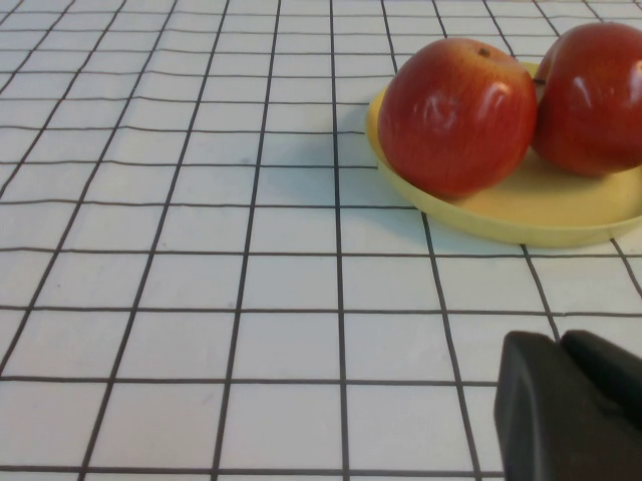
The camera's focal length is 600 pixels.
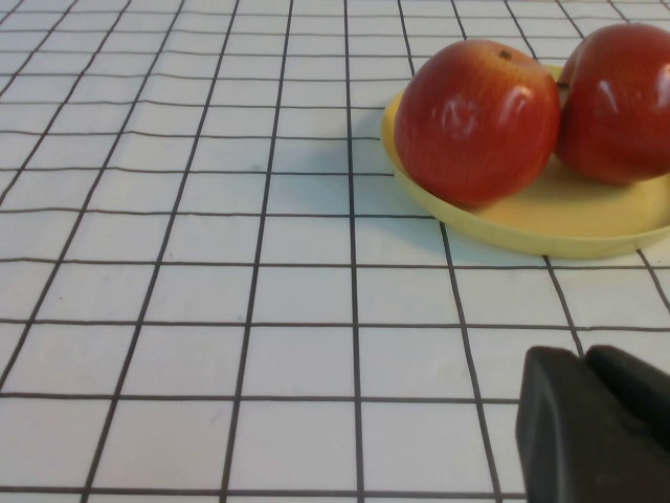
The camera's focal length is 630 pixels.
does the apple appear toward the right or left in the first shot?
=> Right
